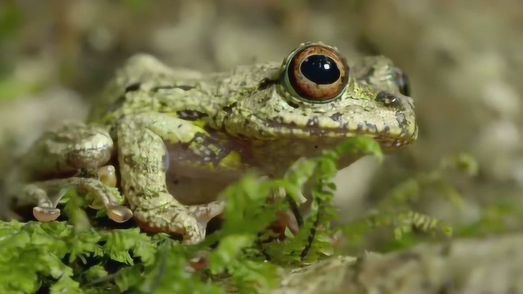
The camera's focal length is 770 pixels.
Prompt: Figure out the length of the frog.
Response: That's around 3.4 cm.

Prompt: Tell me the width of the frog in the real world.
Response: roughly 1.2 cm

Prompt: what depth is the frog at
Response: The frog sits about 6.8 cm away.

